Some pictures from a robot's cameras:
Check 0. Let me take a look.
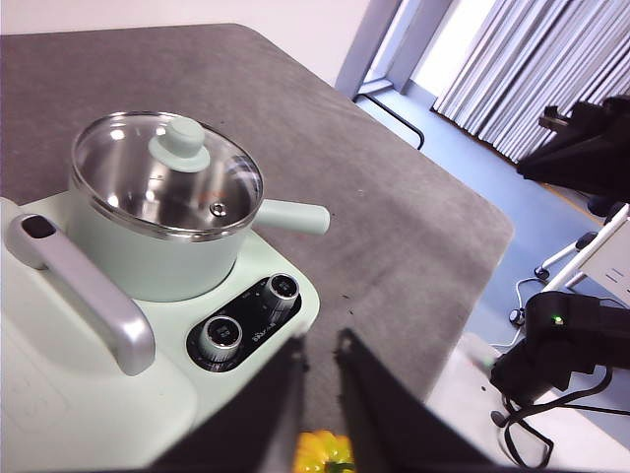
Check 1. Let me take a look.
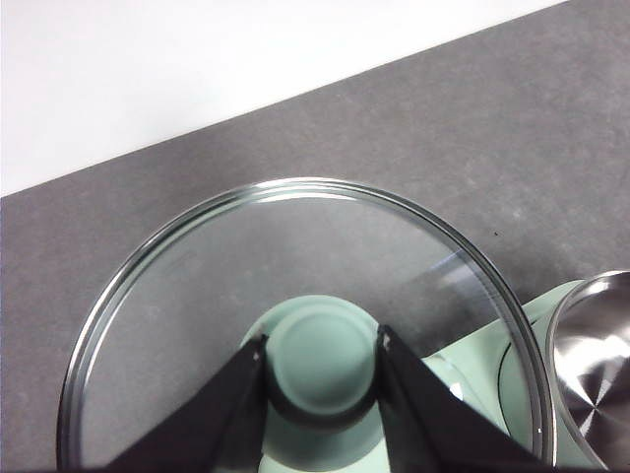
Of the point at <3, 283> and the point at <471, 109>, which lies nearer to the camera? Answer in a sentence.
The point at <3, 283> is nearer the lens.
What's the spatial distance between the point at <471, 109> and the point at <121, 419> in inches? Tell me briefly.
roughly 20.8 inches
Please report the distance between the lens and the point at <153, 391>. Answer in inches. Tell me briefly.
Around 16.0 inches.
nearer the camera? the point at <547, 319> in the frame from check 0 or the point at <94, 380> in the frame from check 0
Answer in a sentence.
That's the point at <94, 380> in the frame from check 0.
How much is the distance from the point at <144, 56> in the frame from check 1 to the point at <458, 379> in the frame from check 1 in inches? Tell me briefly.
Best guess: 16.5 inches.
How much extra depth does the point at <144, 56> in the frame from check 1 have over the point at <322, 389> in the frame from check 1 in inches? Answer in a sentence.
I'd say 13.5 inches.
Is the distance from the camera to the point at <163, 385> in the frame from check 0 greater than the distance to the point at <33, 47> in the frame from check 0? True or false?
False.
